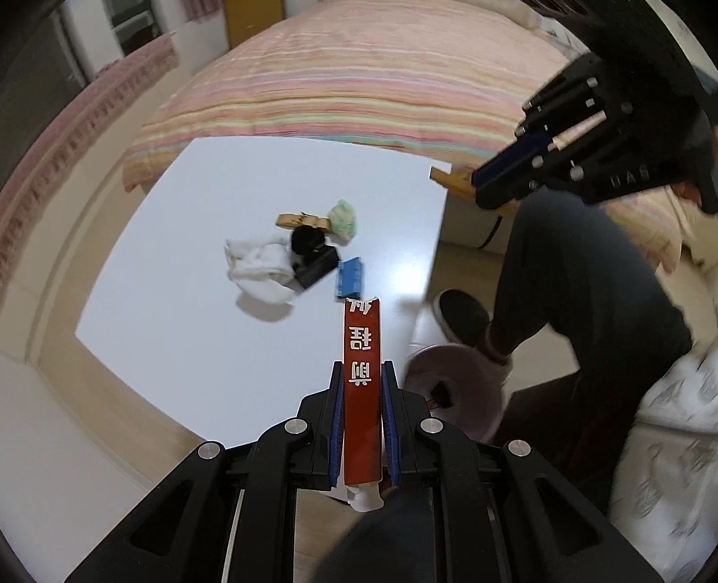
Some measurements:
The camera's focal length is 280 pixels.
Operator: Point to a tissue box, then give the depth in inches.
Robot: Can't see any tissue box.
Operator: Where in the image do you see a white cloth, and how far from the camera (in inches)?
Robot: x=261, y=267, 8.4 inches
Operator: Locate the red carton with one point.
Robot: x=361, y=373
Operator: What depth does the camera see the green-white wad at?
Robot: About 9.7 inches.
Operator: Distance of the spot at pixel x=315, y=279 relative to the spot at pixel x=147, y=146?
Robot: About 30.9 inches.
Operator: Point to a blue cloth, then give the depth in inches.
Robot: Blue cloth not found.
